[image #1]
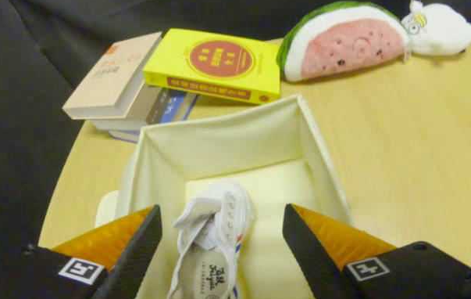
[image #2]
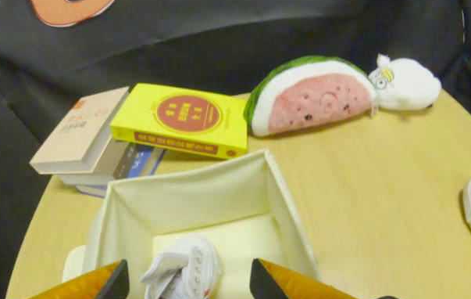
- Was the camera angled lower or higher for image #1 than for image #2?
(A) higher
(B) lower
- (B) lower
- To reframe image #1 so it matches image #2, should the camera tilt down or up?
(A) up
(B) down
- (A) up
